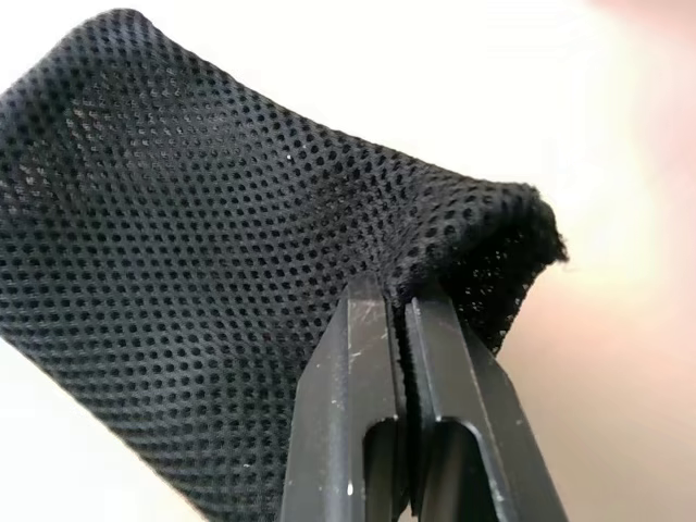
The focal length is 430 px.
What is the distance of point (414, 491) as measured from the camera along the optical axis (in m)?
0.06

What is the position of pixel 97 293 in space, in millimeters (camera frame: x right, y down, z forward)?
(-60, 7, 102)

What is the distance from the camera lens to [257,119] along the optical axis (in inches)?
4.81

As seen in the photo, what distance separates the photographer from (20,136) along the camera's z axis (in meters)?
0.11

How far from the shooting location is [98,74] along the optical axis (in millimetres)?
117

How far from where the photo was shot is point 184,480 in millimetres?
86

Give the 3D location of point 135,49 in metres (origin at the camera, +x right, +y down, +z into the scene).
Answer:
(-0.061, -0.061, 0.121)

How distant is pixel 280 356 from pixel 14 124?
0.09 m

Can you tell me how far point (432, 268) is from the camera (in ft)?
0.23

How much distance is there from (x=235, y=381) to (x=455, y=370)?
53 mm

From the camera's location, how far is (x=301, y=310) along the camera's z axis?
10.5 cm

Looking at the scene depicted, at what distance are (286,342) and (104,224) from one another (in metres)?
0.06

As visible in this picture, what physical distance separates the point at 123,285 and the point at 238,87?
66 mm

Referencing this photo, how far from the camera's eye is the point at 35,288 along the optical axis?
0.10m

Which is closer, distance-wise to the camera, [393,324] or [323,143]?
[393,324]

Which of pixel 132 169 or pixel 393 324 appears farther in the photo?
pixel 132 169

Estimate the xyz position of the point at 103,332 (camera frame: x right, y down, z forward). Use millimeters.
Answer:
(-57, 16, 100)

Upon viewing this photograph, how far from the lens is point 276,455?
87 mm

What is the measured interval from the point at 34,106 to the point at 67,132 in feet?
0.03

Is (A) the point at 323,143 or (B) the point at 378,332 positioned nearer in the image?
(B) the point at 378,332
